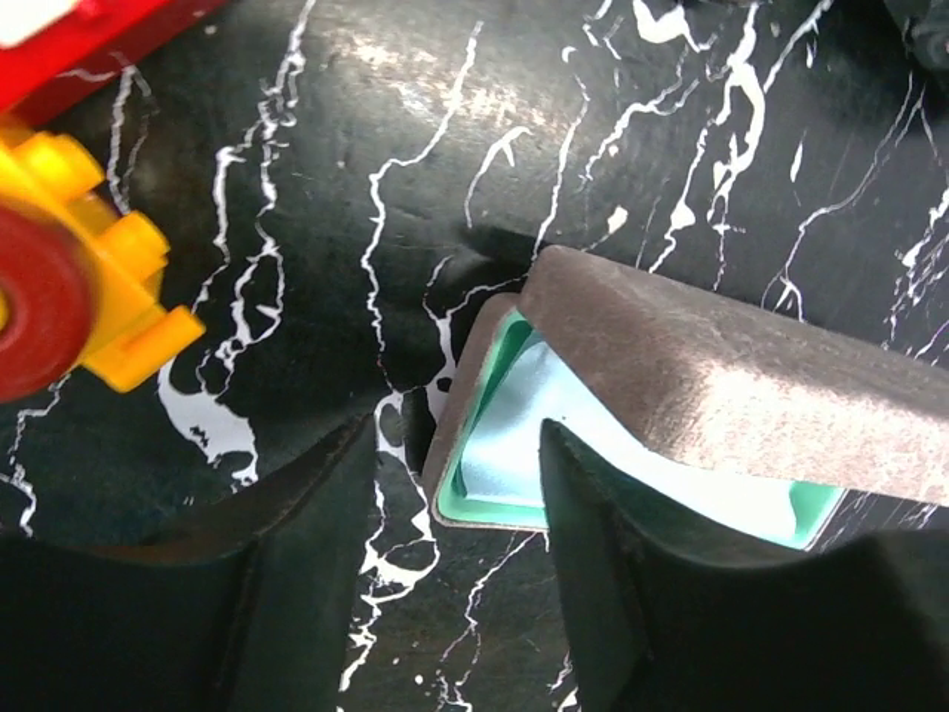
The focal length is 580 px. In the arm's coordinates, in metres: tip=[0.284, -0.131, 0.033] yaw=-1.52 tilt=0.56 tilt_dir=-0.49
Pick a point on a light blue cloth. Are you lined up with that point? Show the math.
Light blue cloth: at (539, 389)
Going straight down, the gripper lands at: (446, 416)
Offset right in the picture ~ 0.026 m
Offset up in the picture ~ 0.004 m
Picture right, in the arm's axes = (cos(yaw), sin(yaw)) = (cos(-1.52), sin(-1.52)) = (0.051, -0.999)
Picture up, in the arm's axes = (-sin(yaw), cos(yaw)) = (0.999, 0.051)
Move = offset right * picture right + offset up * picture up = 0.026 * (0.051, -0.999) + 0.004 * (0.999, 0.051) = (0.005, -0.026) m
Goal = tip + move = (0.284, -0.131) + (0.005, -0.026) = (0.289, -0.157) m
Length of the move = sqrt(0.005**2 + (-0.026)**2) = 0.026 m
Lined up (within 0.02 m)? 0.026 >= 0.02, so no
